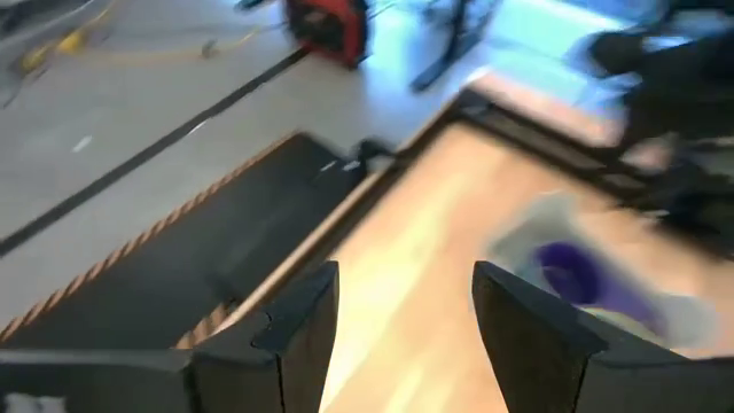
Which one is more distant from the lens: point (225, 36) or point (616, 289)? Point (225, 36)
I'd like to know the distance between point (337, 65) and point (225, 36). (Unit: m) 0.72 meters
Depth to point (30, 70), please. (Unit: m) 1.90 meters
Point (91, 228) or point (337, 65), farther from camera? Point (337, 65)
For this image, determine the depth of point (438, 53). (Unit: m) 2.20 meters
